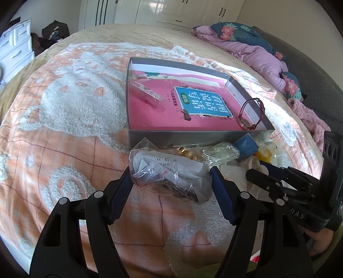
Can you tell if the blue box @ (245, 147) is more than 30 centimeters away from the camera? Return a boolean.
Answer:
False
What is the distance between the camera and the red-strapped watch @ (249, 114)? (in centimetres) Just the number.
Answer:
30.5
Estimate the distance between the camera and the spot at pixel (211, 151). (in centimetres) Just the number.
Answer:
17.2
The grey box @ (188, 135) and the spot at pixel (177, 74): which is further from the camera?
Answer:
spot at pixel (177, 74)
Could you estimate how far the spot at pixel (65, 191) is from the camera? (in centimetres) Just the number.
Answer:
9.4
Distance of the grey box @ (188, 135) relative to the blue box @ (245, 147)? (in centimetres) Just the number.
Answer:
9.8
Is the spot at pixel (110, 56) farther from the camera than the spot at pixel (193, 248), or is it the other way around?
Answer:
spot at pixel (110, 56)
